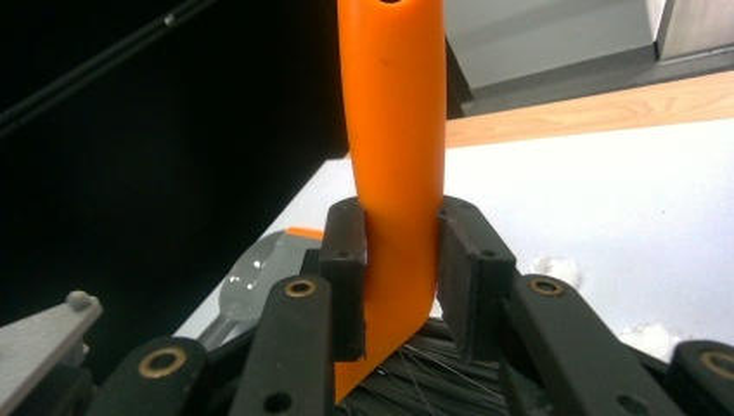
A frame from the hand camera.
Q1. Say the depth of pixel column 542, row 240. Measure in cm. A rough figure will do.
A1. 30 centimeters

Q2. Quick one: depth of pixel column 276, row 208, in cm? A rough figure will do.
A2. 70 centimeters

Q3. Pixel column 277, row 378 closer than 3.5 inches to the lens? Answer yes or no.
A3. yes

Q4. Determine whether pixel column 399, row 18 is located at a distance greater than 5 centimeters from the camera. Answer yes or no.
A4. yes

